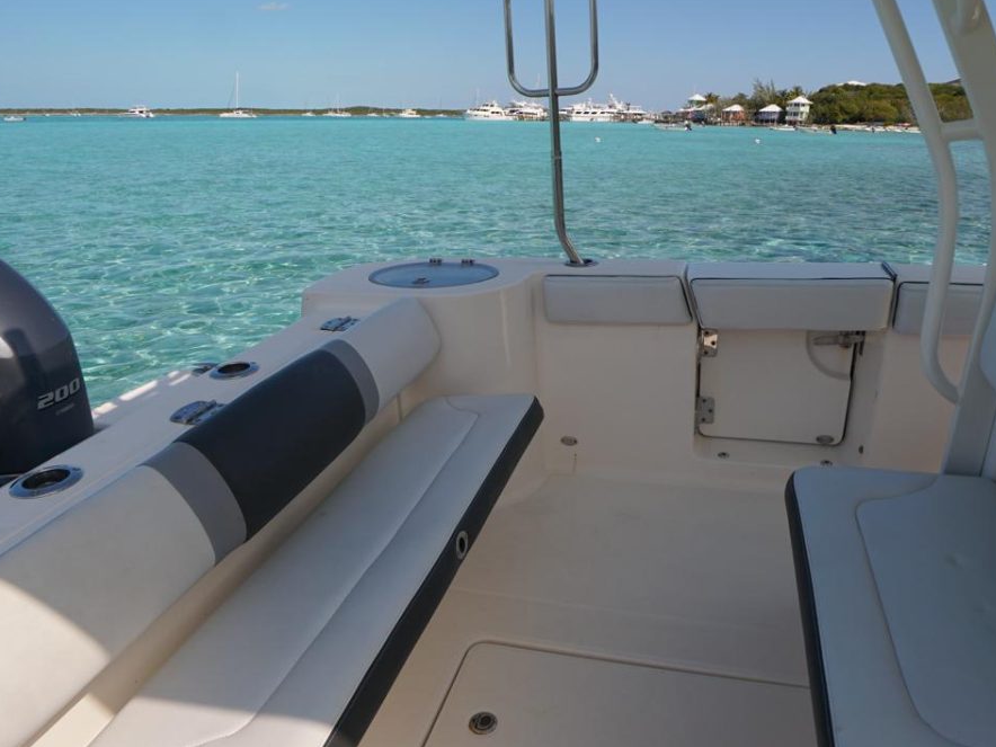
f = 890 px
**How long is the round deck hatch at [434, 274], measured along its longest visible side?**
0.36 meters.

